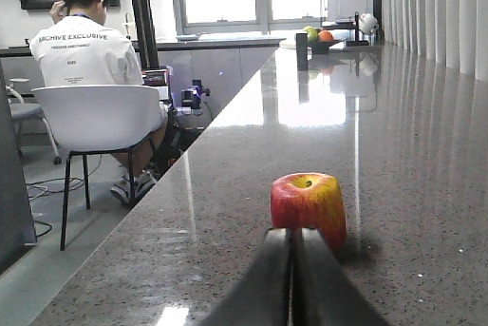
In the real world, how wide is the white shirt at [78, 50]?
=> roughly 0.32m
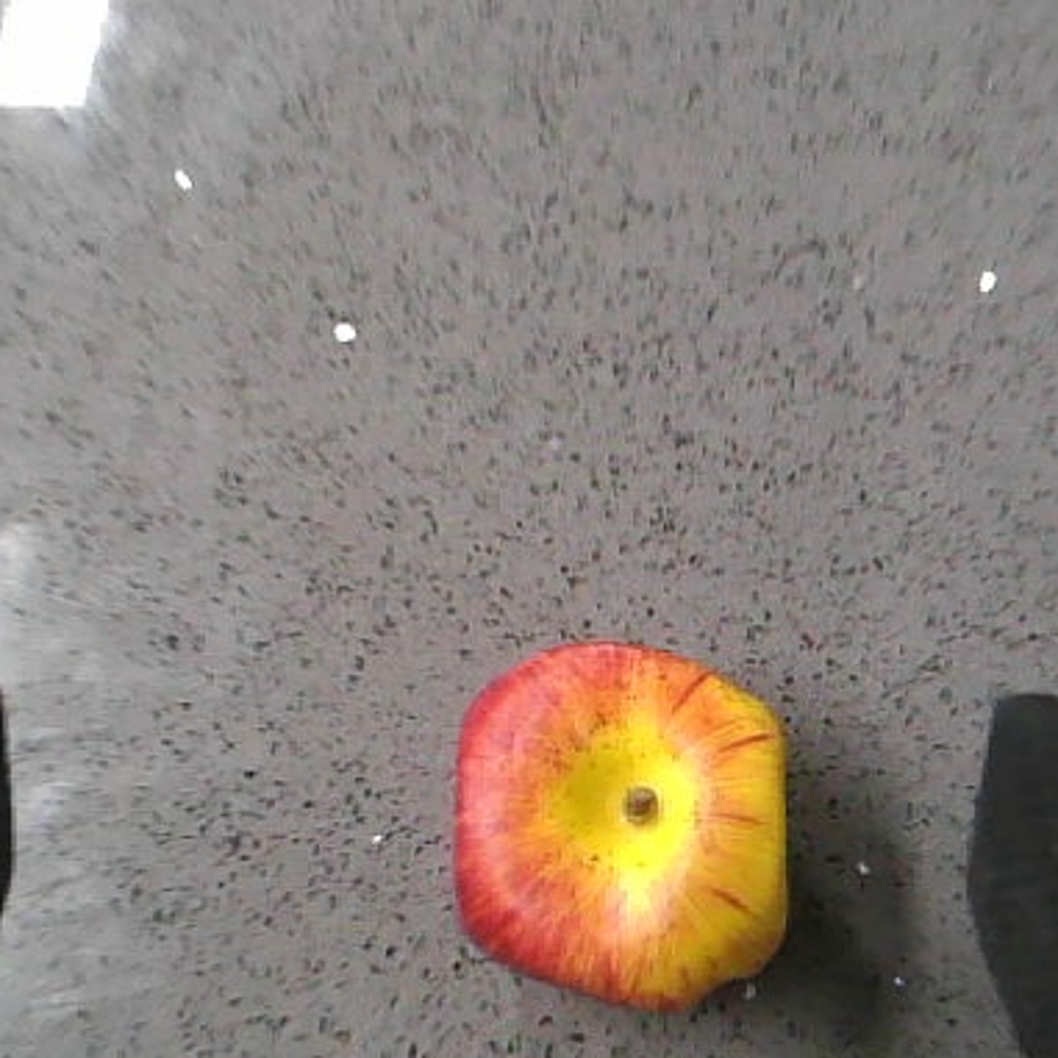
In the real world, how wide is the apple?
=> roughly 0.06m
